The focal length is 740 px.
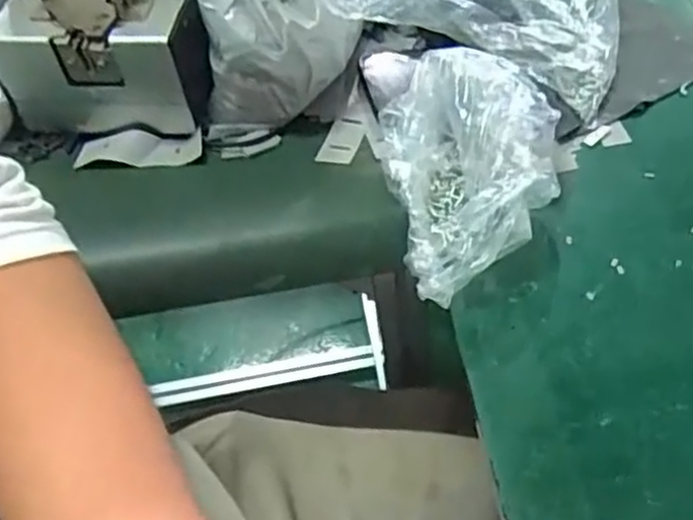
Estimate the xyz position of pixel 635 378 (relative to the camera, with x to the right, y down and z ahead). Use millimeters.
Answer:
(159, 65, 385)

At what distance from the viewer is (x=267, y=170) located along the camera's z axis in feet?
1.736

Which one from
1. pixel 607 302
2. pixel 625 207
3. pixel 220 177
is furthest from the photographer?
pixel 220 177

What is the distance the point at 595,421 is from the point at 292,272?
0.207 m

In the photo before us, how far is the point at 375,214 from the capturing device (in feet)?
1.598

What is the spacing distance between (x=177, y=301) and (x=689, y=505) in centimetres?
32.5

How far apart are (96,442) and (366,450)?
263 mm

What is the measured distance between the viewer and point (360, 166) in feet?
1.685

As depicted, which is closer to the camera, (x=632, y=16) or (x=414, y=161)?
(x=414, y=161)

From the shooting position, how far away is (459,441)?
0.553 metres

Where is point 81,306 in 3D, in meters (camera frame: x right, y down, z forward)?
(-0.120, 0.022, 0.359)

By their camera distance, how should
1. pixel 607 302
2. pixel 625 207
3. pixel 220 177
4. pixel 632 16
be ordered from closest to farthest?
pixel 607 302 → pixel 625 207 → pixel 220 177 → pixel 632 16

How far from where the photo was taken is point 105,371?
337mm

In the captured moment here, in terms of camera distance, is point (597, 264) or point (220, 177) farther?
point (220, 177)

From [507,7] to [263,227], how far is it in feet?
0.872

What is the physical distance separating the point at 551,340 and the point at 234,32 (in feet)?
0.943

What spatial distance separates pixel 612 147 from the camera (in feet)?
1.704

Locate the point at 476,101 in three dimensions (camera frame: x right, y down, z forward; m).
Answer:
(0.086, -0.103, 0.479)

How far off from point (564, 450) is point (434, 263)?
0.136 m

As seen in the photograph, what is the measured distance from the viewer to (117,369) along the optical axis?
341mm

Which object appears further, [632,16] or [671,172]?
[632,16]

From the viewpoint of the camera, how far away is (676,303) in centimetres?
41.8

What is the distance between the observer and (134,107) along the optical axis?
0.542 metres
